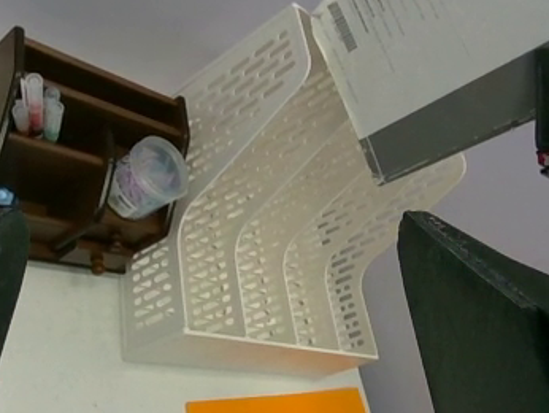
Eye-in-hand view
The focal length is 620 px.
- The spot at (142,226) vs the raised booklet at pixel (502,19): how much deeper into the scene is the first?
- 8.4 centimeters
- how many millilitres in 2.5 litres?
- 2500 mL
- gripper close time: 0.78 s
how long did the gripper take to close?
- 0.78 s
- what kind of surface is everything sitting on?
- The things are on a plain white surface, like a tabletop.
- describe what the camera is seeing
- A gripper holds a white and grey item with a barcode above an off-white perforated file rack, with a dark brown wooden organizer to the left and something flat and orange in front.
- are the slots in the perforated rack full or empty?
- The rack's slots look empty.
